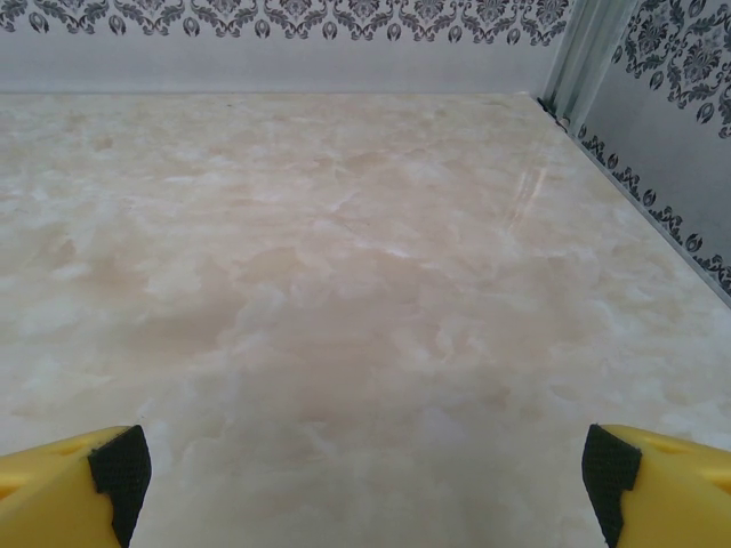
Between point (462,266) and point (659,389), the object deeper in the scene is point (462,266).
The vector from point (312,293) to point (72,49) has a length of 33 cm.
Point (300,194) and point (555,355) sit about 18 cm from each other.
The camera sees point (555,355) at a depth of 22 cm.
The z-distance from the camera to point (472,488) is 17 cm.
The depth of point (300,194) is 30 cm.
